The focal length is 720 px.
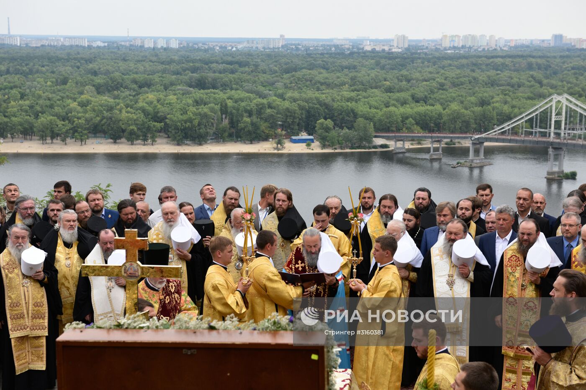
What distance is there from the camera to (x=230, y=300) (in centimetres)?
481

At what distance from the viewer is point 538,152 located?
79438 mm

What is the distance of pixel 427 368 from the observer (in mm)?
3393

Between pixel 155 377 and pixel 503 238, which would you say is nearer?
pixel 155 377

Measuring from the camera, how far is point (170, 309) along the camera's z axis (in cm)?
502

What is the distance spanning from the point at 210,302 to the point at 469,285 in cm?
209

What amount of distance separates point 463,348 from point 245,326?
3218 mm

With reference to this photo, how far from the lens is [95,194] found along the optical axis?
723cm

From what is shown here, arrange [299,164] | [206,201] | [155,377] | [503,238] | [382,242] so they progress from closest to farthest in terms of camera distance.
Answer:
[155,377]
[382,242]
[503,238]
[206,201]
[299,164]

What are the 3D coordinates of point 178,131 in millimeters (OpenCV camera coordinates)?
(-12627, -7090, 79938)

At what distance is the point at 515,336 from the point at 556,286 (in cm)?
160

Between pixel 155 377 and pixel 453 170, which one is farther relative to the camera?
pixel 453 170

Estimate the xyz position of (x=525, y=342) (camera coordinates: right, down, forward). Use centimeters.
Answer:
(177, 112, 547)

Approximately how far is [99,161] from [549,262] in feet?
214

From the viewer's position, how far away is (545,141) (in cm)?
7469

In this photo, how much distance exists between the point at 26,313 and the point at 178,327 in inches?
133

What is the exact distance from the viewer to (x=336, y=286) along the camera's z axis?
5.42 meters

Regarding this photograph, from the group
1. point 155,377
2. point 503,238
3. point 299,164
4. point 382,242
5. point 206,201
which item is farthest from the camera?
point 299,164

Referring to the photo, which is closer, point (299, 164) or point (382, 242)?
point (382, 242)

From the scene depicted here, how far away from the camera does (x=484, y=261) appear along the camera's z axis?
5.66 m

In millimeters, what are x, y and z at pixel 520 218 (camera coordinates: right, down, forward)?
(2273, 239, 7227)

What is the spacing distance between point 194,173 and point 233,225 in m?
52.5

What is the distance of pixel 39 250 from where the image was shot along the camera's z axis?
5.56 metres
